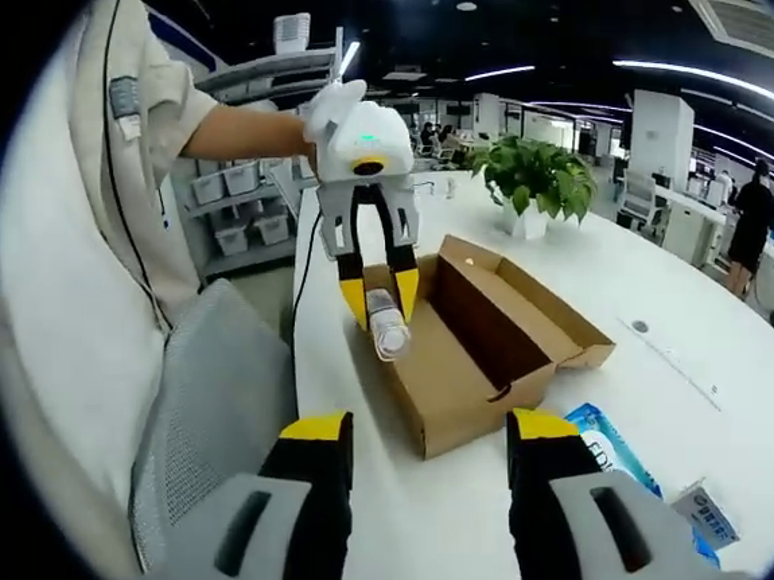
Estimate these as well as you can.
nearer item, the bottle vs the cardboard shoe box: The bottle.
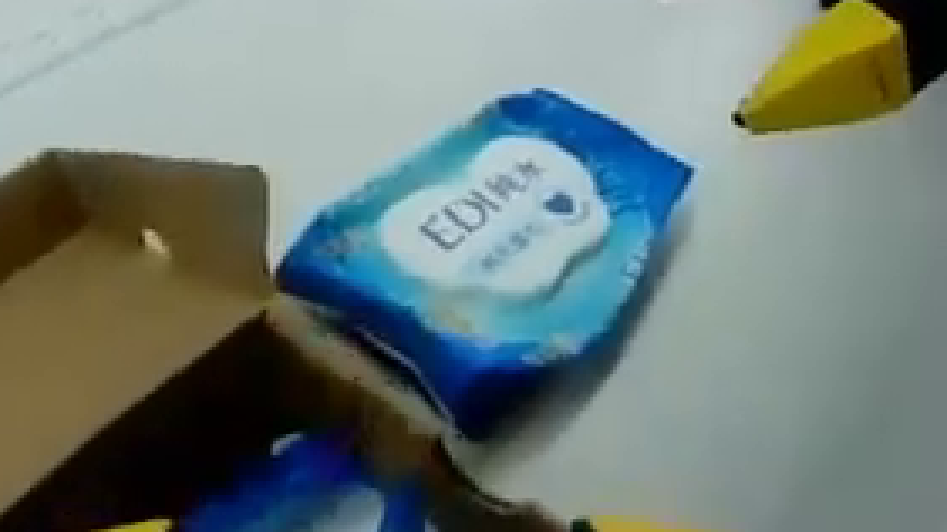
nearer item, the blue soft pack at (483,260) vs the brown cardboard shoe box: The brown cardboard shoe box.
